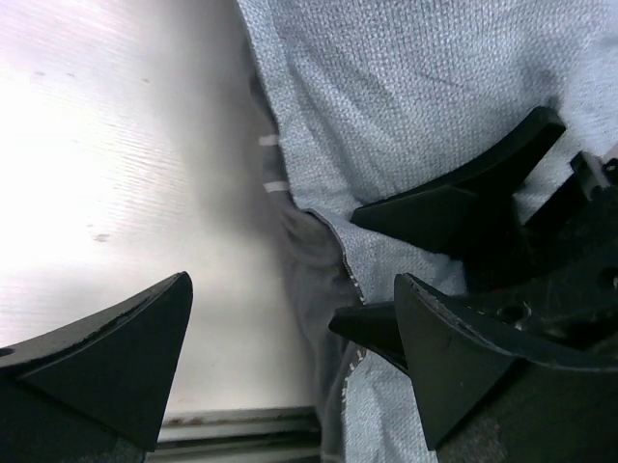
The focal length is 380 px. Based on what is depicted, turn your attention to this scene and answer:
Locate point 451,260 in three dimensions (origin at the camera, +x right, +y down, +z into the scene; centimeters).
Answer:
(9.5, 1.6, 24.8)

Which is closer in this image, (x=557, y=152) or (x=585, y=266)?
(x=585, y=266)

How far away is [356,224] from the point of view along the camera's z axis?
238 mm

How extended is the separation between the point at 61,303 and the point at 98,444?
0.782ft

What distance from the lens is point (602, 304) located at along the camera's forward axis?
117mm

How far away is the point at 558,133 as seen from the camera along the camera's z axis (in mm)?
186

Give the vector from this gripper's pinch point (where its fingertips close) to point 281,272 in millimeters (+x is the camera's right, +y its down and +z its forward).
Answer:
(-20, 18, 220)

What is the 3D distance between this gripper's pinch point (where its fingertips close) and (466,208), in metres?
0.124

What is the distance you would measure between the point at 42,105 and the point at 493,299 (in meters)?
0.314

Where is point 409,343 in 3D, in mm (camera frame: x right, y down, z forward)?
(36, 38, 131)

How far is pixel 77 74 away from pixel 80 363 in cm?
27.9

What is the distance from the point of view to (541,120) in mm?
192

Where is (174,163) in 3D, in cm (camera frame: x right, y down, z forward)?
(-11.1, -6.0, 31.7)

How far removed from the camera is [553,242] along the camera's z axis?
0.171m

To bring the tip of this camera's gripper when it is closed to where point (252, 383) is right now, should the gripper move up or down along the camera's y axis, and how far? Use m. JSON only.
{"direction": "down", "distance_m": 0.123}

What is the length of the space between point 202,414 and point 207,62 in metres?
0.310

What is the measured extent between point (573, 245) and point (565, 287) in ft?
0.133

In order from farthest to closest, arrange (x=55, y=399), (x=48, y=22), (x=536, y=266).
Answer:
(x=48, y=22) > (x=536, y=266) > (x=55, y=399)

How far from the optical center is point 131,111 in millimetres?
299

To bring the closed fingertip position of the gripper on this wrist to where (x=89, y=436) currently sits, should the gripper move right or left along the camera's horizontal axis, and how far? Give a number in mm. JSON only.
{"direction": "left", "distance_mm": 42}

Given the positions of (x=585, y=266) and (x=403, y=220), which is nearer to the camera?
(x=585, y=266)

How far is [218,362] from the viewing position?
0.342m

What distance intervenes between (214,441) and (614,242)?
0.341 m

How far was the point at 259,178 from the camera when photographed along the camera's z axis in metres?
0.355

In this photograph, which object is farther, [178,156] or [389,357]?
[178,156]

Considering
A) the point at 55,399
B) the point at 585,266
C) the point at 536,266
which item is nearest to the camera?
the point at 55,399

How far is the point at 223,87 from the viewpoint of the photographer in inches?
13.18
